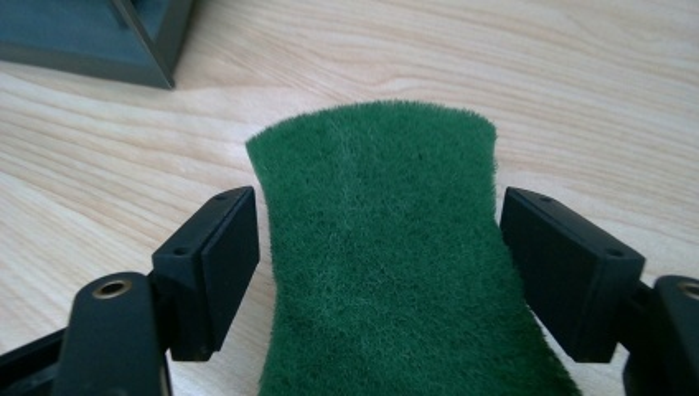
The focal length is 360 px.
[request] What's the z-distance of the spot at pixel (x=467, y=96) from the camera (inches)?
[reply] 5.9 inches
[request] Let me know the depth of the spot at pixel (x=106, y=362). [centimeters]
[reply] 4.5 centimeters
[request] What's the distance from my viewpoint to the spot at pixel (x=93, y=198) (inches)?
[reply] 5.2 inches
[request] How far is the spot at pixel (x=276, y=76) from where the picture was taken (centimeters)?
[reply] 15.7 centimeters
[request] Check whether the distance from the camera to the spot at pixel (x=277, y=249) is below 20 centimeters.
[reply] yes
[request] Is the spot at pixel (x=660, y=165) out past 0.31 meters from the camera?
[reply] no
